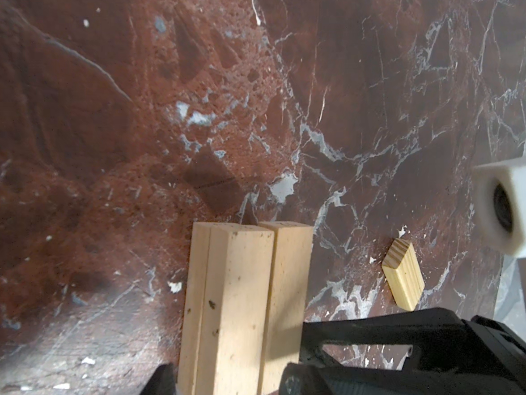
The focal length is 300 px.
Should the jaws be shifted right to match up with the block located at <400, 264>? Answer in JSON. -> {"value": true}
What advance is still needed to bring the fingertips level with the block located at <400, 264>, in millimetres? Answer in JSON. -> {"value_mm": 139}
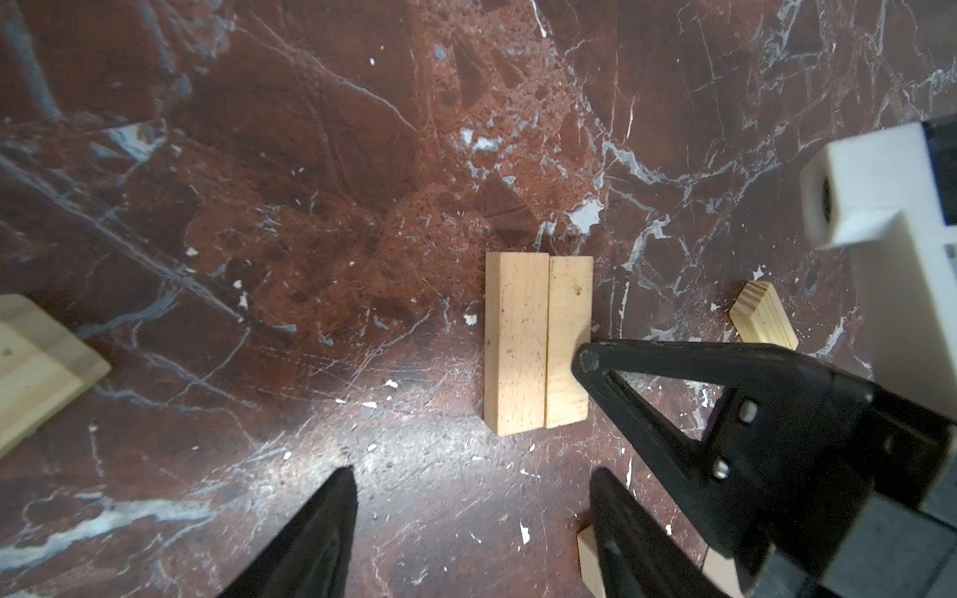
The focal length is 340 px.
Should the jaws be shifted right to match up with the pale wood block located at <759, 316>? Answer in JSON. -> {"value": true}
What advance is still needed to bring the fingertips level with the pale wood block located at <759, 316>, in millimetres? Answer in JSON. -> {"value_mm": 126}
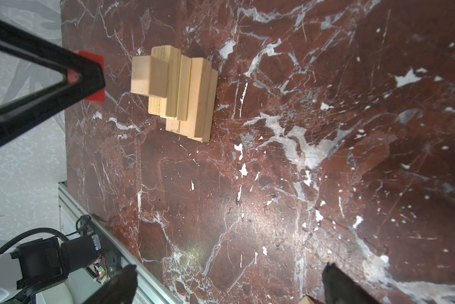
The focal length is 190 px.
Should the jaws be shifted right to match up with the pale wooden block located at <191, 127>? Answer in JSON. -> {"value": false}
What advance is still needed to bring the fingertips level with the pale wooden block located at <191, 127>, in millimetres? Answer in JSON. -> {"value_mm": 139}
